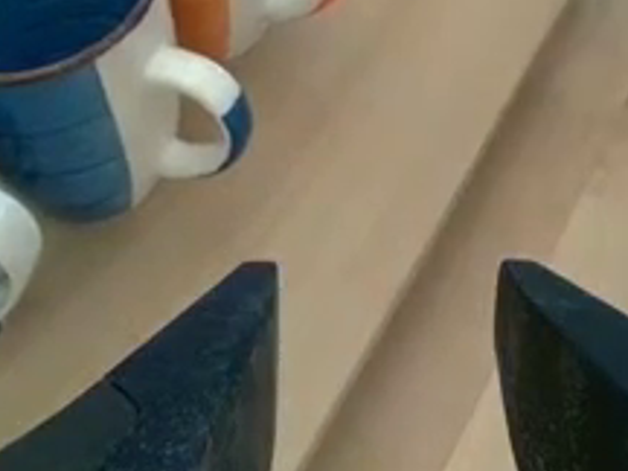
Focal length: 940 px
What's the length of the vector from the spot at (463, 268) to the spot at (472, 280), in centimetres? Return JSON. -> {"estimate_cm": 0.6}
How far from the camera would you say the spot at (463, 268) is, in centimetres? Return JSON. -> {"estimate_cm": 40.4}
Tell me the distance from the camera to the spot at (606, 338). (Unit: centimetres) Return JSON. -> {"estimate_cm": 8.5}
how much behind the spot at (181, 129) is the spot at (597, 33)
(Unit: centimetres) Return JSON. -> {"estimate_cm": 11.8}
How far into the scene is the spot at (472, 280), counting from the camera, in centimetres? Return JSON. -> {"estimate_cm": 40.1}
